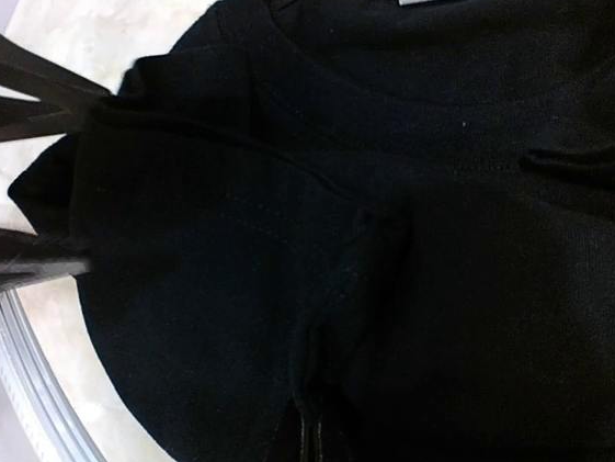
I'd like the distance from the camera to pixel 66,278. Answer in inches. Pixel 66,278 lies at roughly 7.9 in from the camera.
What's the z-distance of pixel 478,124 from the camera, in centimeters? The distance from the camera to pixel 478,124 is 9.4 cm.
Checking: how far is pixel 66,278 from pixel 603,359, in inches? The estimated distance from pixel 603,359 to pixel 66,278 is 10.3 in.
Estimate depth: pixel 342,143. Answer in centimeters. The estimated depth of pixel 342,143 from the camera is 11.2 cm.
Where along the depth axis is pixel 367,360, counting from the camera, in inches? The camera is separated from pixel 367,360 by 3.9 in.
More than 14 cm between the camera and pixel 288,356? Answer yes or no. No
